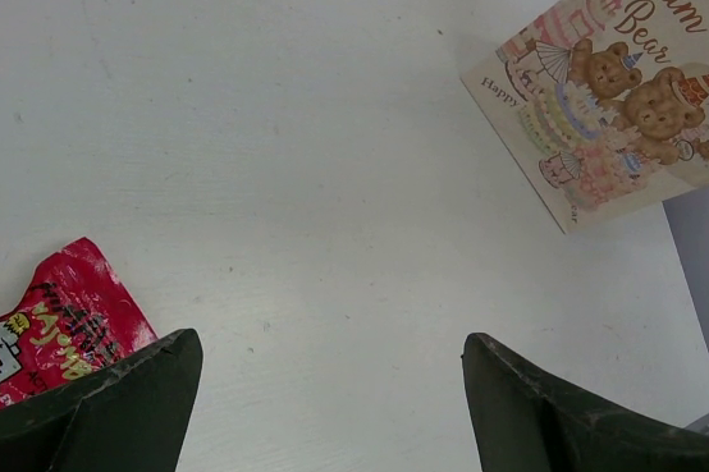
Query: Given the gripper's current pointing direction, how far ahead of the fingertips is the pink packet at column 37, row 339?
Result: 5.6 cm.
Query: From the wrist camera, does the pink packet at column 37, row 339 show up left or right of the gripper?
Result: Left.
